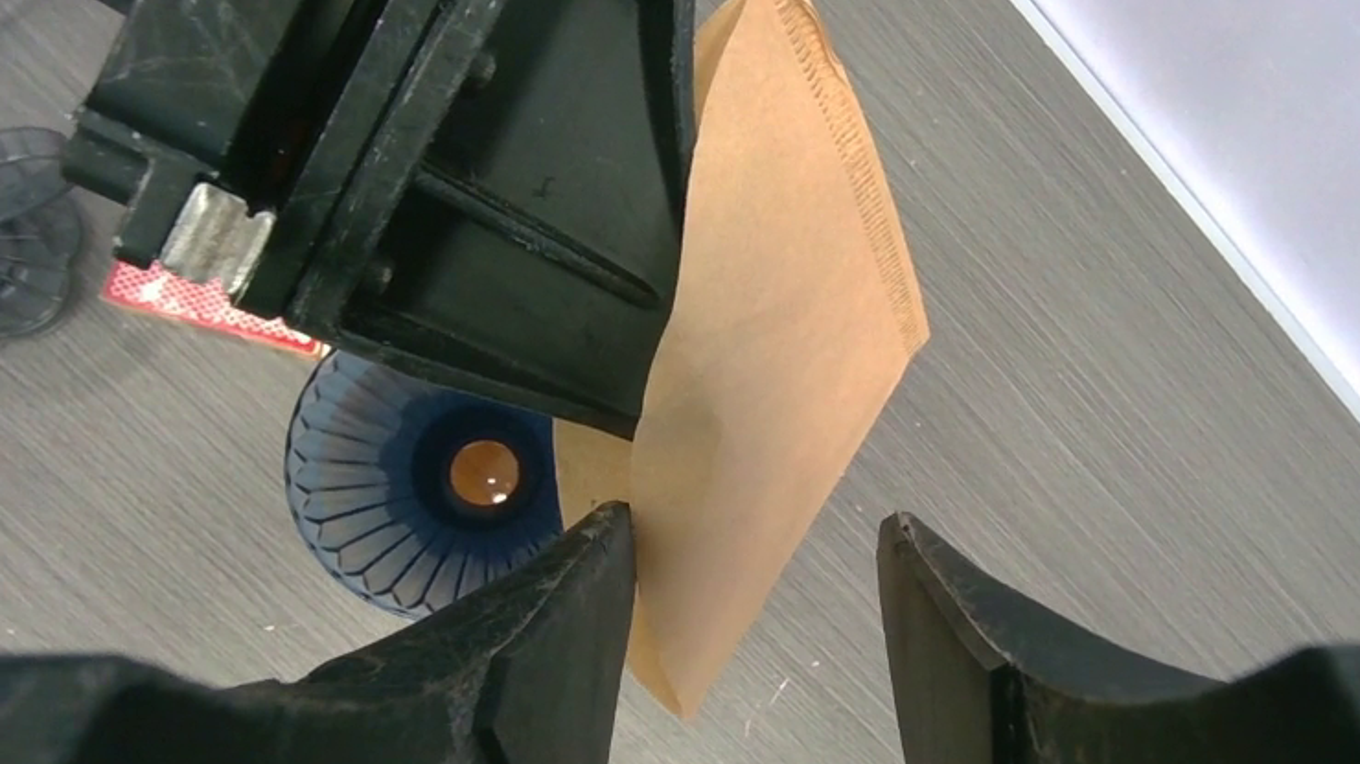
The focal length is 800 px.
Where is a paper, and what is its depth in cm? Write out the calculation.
Position in the image: (794, 337)
Endpoints: (636, 676), (849, 85)
Size in the image = √((849 − 636)² + (676 − 85)²) = 628 px
True size ≈ 11.9 cm
Depth = focal length × true size ÷ size in the image = 800 × 11.9 ÷ 628 = 15.2 cm
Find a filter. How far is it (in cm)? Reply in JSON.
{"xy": [420, 464], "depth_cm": 27.7}
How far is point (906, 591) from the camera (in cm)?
11.6
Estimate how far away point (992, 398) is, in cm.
50.1
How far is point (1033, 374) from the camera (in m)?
0.51
